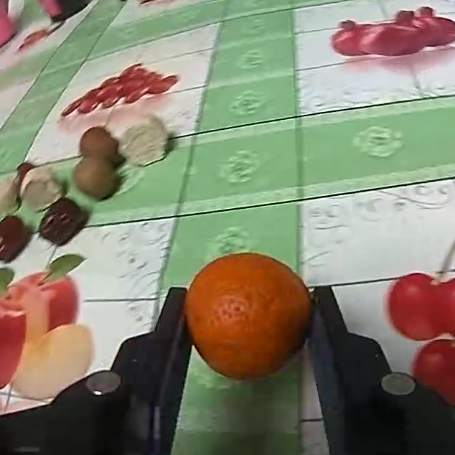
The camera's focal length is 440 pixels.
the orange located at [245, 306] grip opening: 3 cm.
